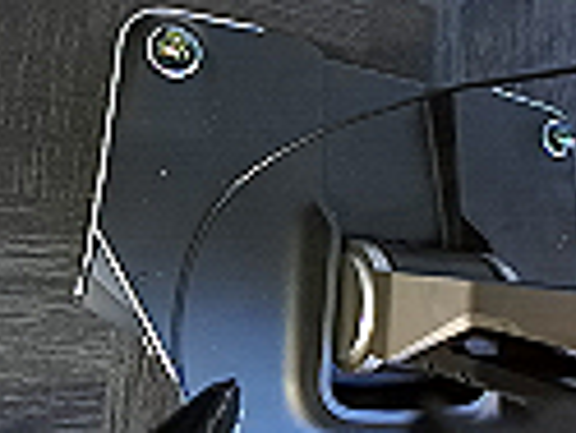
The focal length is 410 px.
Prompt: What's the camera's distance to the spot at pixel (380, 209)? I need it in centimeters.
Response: Close to 52.0 centimeters.

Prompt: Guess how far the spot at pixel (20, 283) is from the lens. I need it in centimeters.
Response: Depth: 60.7 centimeters.

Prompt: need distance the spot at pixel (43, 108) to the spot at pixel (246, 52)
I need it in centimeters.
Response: Best guess: 36.6 centimeters.

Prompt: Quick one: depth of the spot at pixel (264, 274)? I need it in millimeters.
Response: Depth: 422 millimeters.

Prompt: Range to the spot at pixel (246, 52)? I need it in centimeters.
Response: Its depth is about 46.8 centimeters.

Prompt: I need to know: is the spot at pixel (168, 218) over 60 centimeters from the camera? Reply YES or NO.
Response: NO

